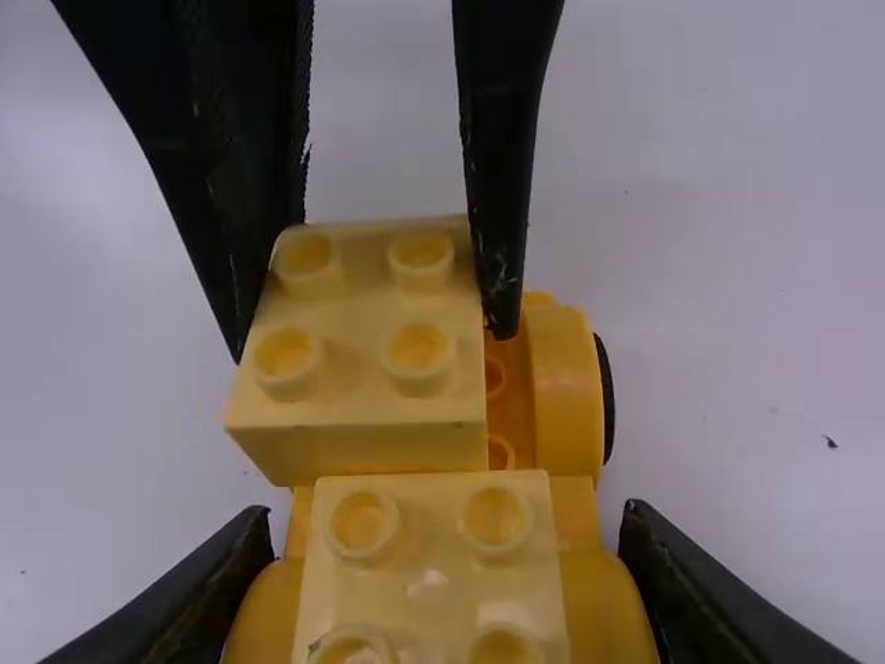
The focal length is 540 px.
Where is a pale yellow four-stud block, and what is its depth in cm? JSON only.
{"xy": [347, 365], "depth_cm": 7.1}
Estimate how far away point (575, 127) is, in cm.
17.9
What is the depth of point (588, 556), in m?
0.076
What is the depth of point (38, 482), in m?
0.120
